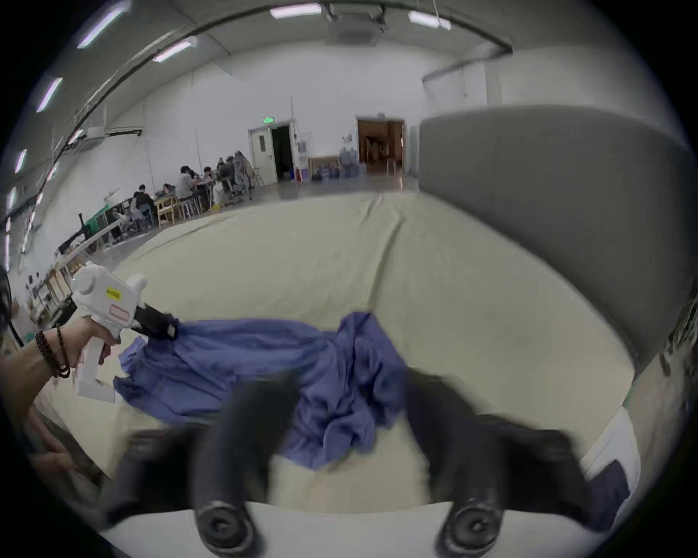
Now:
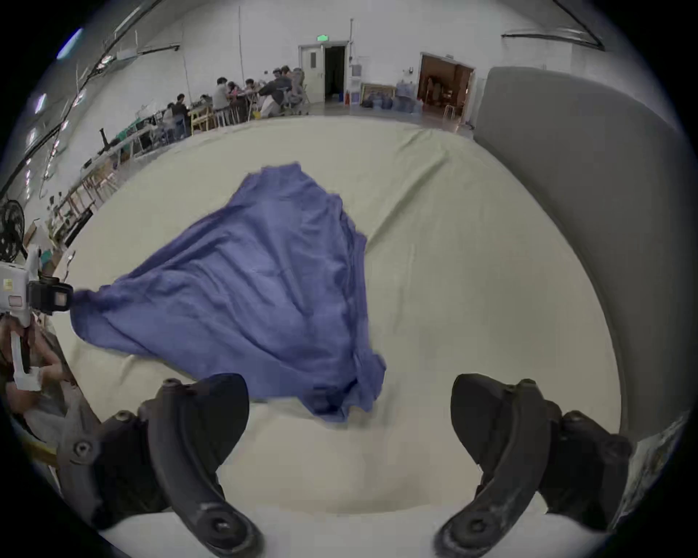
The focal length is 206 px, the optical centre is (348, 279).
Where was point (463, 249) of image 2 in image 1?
[438, 292]
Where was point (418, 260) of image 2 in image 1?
[408, 312]
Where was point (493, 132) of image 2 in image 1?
[435, 179]
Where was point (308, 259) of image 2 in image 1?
[322, 333]
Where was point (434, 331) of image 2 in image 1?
[438, 359]
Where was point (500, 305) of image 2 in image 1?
[481, 323]
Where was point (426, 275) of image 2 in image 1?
[417, 321]
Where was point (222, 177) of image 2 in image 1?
[213, 271]
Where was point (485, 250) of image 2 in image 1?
[456, 286]
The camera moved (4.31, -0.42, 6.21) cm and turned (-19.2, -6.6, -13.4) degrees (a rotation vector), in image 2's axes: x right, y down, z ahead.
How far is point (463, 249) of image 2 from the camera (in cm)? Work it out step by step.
In image 1: (438, 292)
Lens distortion: too large to triangulate
Depth by eye ≈ 29.4 cm
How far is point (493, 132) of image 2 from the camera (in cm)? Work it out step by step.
In image 1: (435, 179)
Lens distortion: too large to triangulate
Depth by eye ≈ 64.1 cm
